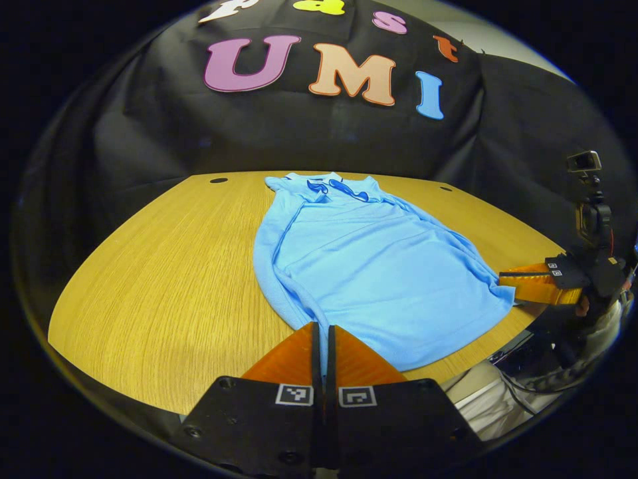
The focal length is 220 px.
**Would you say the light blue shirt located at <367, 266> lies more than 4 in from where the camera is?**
yep

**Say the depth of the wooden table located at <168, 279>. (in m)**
0.194

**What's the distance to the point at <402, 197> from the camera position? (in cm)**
51.3

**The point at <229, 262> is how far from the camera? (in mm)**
236

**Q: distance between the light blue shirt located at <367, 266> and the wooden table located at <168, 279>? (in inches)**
9.3

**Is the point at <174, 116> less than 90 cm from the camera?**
yep

